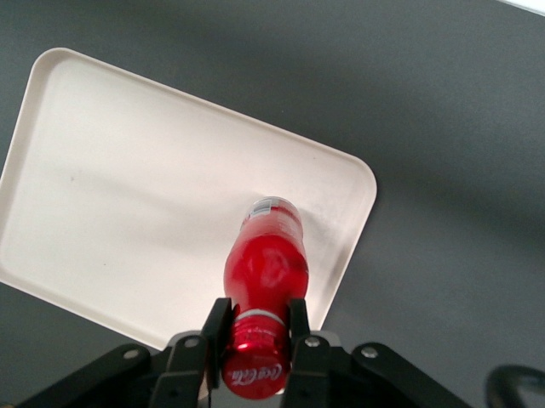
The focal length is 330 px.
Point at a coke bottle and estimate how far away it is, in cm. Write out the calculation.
Pixel: (265, 270)
Endpoints: (227, 297), (303, 298)
Apparent size = √((303 - 227)² + (298 - 297)²) = 76 px
True size ≈ 3.7 cm
Depth = focal length × true size / apparent size = 330 × 3.7 / 76 = 16.1 cm
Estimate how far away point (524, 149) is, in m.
0.328
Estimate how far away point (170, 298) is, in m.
0.361
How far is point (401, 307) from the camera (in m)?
0.346
